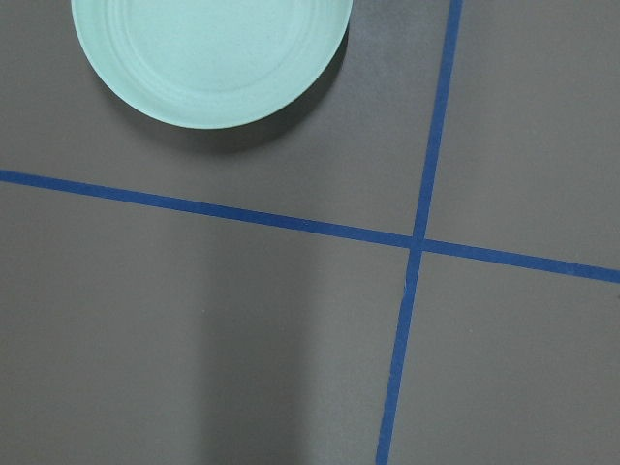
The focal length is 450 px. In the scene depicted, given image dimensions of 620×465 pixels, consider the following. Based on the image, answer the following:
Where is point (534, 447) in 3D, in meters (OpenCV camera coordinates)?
(0.186, 0.179, 0.369)

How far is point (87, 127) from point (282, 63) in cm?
18.1

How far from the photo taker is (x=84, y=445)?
1.291 ft

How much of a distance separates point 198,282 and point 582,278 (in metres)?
0.322

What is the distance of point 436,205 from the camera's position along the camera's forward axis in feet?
1.229

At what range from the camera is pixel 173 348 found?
38.9 cm

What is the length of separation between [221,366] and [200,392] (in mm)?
30

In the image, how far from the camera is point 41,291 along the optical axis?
0.396 metres

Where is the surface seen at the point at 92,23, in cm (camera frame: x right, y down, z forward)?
(-18.1, -17.3, 37.1)

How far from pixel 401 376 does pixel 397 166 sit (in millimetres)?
177

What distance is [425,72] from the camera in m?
0.376

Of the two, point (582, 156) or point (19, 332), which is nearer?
point (582, 156)

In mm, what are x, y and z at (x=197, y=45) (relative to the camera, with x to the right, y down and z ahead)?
(-97, -159, 383)

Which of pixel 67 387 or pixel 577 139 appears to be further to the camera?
pixel 67 387

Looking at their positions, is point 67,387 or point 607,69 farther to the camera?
point 67,387

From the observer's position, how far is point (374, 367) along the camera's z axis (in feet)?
1.239

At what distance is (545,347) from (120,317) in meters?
0.362

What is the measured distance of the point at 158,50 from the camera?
0.383m

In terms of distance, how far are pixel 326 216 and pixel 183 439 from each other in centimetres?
23.0

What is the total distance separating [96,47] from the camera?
1.209 ft

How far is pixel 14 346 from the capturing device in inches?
15.64
